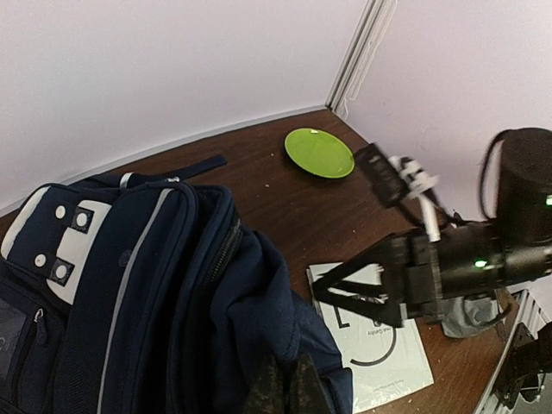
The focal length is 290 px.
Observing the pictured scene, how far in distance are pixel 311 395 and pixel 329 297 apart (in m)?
0.167

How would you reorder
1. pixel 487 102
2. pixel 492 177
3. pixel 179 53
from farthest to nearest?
pixel 492 177 → pixel 487 102 → pixel 179 53

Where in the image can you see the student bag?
(129,285)

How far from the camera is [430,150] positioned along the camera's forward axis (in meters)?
0.637

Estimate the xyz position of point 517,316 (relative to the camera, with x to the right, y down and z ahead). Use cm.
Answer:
(52.9, 22.5, 47.8)

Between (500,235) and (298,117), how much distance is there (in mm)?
587

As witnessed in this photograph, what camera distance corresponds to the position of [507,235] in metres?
0.154

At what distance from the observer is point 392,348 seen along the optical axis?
359 mm

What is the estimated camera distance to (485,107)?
1.598 ft

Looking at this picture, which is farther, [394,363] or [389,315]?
[394,363]

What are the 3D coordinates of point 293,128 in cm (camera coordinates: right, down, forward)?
(2.4, -20.2, 64.6)

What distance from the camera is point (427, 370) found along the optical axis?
1.142 ft

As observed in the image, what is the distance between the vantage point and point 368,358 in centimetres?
34.4

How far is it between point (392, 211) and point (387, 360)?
1.001 feet

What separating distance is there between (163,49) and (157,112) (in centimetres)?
11.9

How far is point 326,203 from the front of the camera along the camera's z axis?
1.715ft

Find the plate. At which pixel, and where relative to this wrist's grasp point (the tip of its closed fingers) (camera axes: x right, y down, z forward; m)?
[319,153], offset (0.076, -0.186, 0.507)

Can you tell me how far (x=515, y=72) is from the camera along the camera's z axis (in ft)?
1.316

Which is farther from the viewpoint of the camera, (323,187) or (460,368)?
(323,187)
